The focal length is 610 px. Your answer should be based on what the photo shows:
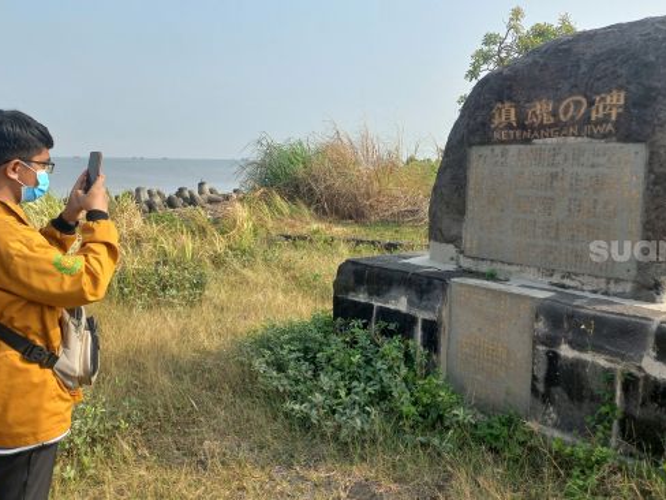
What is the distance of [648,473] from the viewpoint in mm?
2402

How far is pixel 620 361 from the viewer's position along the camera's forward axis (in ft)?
8.33

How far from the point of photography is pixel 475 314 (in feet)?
10.3

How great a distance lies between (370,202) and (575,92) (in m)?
8.49

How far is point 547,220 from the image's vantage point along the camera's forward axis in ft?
9.91

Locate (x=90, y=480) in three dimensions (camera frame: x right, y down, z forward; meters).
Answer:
(-1.04, 0.99, 2.70)

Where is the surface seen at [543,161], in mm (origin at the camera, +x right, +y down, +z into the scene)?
(1056, -441, 3025)

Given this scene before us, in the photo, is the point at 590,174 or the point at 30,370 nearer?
the point at 30,370

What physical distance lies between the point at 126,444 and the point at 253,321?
197 cm

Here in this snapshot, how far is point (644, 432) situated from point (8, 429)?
7.63 ft

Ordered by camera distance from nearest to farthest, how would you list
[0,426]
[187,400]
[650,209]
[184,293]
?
[0,426], [650,209], [187,400], [184,293]

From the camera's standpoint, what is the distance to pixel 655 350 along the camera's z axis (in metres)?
2.43

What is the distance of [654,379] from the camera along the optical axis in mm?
2441

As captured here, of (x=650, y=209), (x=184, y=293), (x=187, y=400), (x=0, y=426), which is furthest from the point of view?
(x=184, y=293)

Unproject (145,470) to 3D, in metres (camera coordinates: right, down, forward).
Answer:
(-0.83, 0.97, 2.75)

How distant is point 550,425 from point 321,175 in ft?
30.4

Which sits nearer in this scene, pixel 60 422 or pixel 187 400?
pixel 60 422

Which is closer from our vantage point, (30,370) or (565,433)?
(30,370)

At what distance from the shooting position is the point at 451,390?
316 centimetres

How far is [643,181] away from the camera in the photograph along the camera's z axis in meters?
2.68

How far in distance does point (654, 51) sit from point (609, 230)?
825 millimetres

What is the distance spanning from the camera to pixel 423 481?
2.62 meters

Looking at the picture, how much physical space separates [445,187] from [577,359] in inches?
50.6
